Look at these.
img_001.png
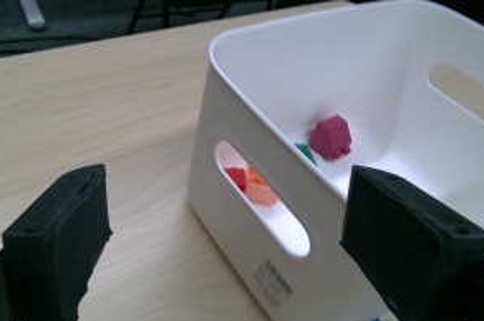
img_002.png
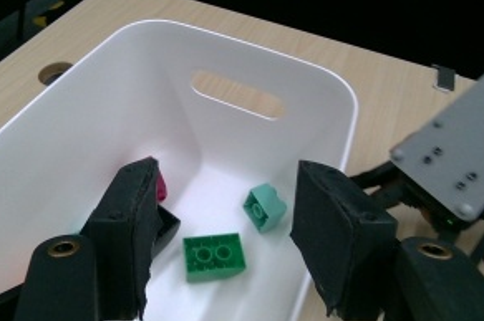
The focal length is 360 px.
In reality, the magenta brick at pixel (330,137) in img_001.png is 4 centimetres wide.
